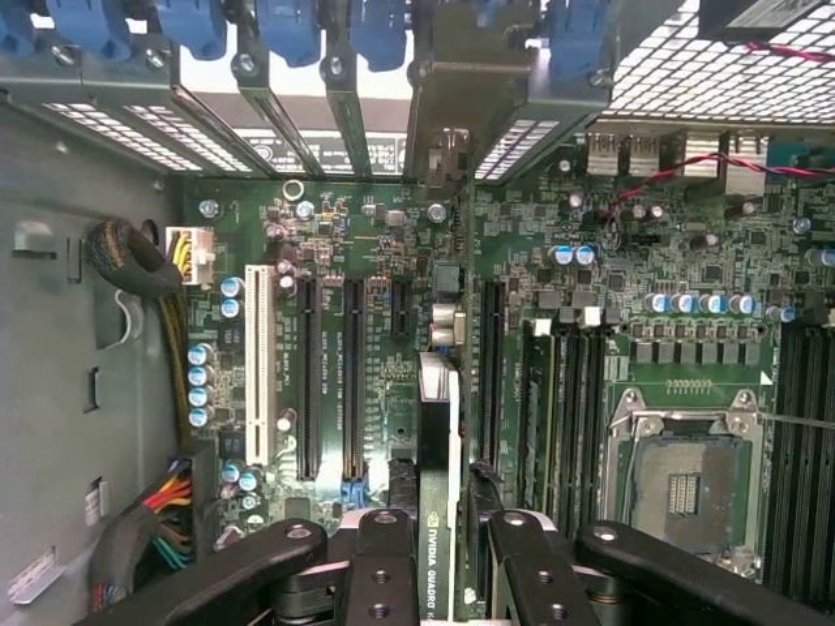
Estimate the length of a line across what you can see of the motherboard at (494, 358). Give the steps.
Real span ≈ 27.4 cm
Endpoints: (190, 340), (779, 376)
Span in the image = √((779 − 190)² + (376 − 340)²) = 590 px
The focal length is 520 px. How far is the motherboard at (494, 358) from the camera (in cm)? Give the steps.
Distance = focal length × real span ÷ span in the image = 520 × 27.4 ÷ 590 = 24.1 cm
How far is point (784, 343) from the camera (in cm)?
23.9
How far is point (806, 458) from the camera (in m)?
0.244
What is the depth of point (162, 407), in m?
0.218
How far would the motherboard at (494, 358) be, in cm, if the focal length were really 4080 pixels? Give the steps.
Distance = focal length × real span ÷ span in the image = 4080 × 27.4 ÷ 590 = 189.5 cm
